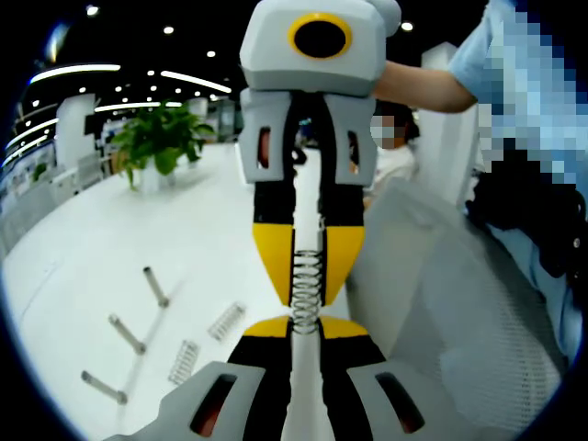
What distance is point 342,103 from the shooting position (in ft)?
0.329

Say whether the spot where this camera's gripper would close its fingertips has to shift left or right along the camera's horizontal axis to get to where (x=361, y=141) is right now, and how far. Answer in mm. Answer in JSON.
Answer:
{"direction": "right", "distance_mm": 32}

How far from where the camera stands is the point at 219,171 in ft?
2.430

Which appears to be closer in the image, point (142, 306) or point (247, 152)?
point (247, 152)

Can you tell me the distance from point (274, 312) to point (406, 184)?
256 millimetres

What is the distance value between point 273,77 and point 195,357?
23.7 centimetres

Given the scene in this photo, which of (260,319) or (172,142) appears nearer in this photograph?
(260,319)

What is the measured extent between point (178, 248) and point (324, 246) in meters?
0.291

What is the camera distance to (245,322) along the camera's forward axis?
0.193 meters

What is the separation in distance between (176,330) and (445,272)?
299 mm

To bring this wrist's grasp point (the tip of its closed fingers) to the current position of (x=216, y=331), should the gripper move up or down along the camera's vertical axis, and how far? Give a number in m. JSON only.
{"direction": "down", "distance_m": 0.051}

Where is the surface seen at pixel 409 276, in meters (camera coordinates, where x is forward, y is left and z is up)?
(0.201, -0.130, -0.061)

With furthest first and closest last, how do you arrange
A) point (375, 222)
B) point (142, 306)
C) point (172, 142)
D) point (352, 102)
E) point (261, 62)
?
point (172, 142) > point (375, 222) > point (142, 306) > point (352, 102) > point (261, 62)

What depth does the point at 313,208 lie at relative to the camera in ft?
1.587

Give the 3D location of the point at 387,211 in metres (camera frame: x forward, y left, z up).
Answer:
(0.279, -0.134, 0.020)

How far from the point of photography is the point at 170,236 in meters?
0.313

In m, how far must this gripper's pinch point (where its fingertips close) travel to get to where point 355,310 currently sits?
0.145

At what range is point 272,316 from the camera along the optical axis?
8.06 inches

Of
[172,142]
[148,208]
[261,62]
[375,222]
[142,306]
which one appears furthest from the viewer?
[172,142]

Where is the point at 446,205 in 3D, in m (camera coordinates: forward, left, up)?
(0.193, -0.182, 0.025)

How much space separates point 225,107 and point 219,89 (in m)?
0.750

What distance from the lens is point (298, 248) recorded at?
0.327m

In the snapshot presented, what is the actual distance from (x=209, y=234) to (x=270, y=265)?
28.2 cm

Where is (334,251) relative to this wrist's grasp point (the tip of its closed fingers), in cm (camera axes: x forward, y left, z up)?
(-1.6, -1.5, 4.5)

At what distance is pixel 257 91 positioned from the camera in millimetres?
96

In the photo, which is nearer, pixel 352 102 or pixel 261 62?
pixel 261 62

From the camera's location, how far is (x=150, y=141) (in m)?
0.394
